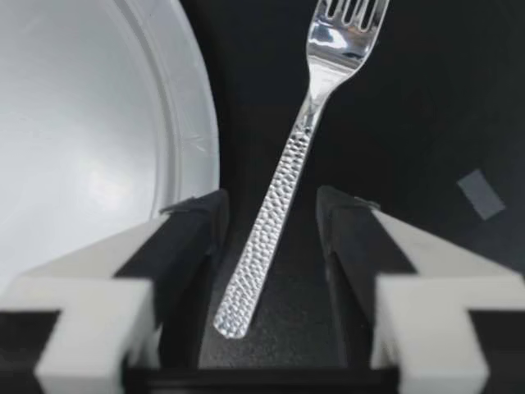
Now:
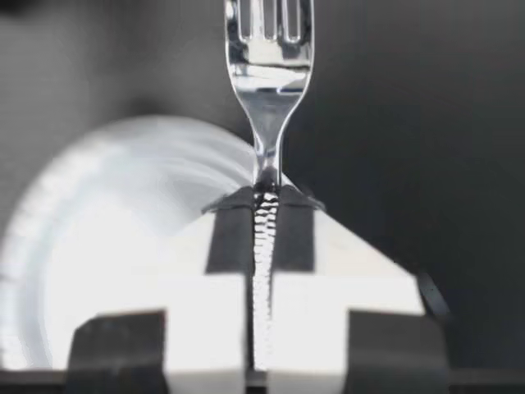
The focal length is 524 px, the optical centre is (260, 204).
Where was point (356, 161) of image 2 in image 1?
out of view
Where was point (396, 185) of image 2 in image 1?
out of view
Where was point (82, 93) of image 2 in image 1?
out of view
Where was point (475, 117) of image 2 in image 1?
out of view
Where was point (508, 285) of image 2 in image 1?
[504, 49]
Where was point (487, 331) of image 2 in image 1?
[475, 128]
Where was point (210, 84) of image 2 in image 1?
out of view
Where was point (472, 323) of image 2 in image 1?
[451, 121]
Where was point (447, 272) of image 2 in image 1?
[407, 46]
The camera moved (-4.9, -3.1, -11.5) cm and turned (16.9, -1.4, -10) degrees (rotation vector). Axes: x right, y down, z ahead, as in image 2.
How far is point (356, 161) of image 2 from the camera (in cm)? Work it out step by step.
In image 1: out of view, so can't triangulate
Estimated depth: about 34.1 cm
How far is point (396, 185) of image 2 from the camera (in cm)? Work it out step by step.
In image 1: out of view, so can't triangulate
Estimated depth: about 33.3 cm
